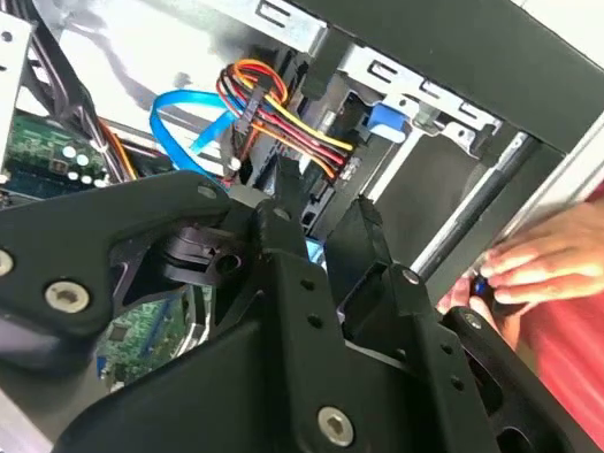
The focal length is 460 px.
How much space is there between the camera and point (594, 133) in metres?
0.450

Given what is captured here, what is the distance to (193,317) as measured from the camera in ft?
1.176

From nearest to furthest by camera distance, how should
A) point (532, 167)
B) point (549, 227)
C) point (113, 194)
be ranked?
point (113, 194)
point (532, 167)
point (549, 227)

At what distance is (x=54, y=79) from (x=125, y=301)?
0.140 m

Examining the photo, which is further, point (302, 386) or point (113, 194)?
point (113, 194)

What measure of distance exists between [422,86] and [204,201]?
4.48 inches

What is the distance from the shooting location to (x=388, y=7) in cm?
15.6

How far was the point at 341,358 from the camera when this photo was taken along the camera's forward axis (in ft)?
0.247

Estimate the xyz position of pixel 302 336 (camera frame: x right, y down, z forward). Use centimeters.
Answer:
(0.0, 1.8, 7.5)

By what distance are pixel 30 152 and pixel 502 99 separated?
297 millimetres

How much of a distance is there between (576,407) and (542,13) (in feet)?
1.892

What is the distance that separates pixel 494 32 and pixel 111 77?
249 millimetres

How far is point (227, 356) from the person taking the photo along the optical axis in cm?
7.4

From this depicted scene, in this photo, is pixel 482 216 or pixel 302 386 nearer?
pixel 302 386

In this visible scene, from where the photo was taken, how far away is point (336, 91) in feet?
0.689

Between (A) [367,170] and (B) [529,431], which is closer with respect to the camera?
(B) [529,431]

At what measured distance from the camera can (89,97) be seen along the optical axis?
0.248 m

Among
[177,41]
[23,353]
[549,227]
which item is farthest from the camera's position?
[549,227]

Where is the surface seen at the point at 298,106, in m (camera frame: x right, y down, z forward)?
(-0.002, -0.063, 0.241)

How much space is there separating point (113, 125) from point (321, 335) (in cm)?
29.7

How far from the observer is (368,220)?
144 mm

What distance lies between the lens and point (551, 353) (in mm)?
729

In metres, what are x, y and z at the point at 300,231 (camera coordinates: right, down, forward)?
(0.000, 0.001, 0.115)
